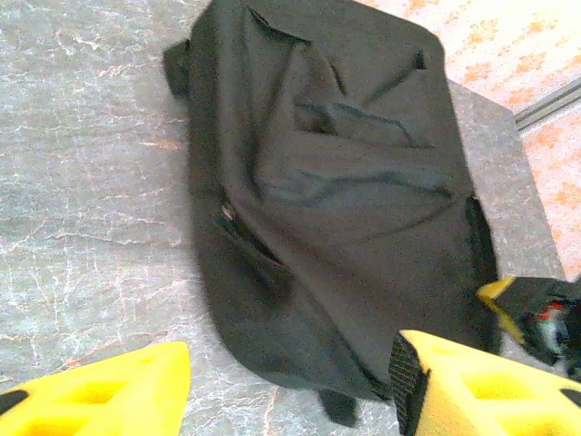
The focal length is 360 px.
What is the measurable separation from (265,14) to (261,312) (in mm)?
266

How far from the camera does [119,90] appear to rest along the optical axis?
0.352 metres

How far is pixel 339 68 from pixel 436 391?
33.2cm

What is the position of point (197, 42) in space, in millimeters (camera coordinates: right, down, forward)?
(-82, -162, 326)

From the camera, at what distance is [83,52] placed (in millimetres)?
348

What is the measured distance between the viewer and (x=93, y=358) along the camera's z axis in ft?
0.875

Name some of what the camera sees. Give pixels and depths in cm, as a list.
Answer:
- bag (336, 200): 33.1 cm

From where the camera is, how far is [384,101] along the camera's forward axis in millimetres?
355

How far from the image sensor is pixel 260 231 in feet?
0.905

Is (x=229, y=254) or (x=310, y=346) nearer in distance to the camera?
(x=310, y=346)

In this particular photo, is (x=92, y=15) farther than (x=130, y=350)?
Yes

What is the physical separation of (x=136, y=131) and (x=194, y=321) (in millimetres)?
190

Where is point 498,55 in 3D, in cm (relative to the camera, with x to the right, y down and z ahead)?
(39.5, -30.2, 65.6)

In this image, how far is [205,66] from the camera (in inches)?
12.34

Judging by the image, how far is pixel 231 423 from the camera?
0.974ft

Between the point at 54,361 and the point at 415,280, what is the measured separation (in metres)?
0.314

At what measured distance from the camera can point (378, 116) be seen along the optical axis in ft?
1.127

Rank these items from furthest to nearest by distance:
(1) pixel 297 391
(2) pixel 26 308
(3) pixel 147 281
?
(1) pixel 297 391 > (3) pixel 147 281 > (2) pixel 26 308
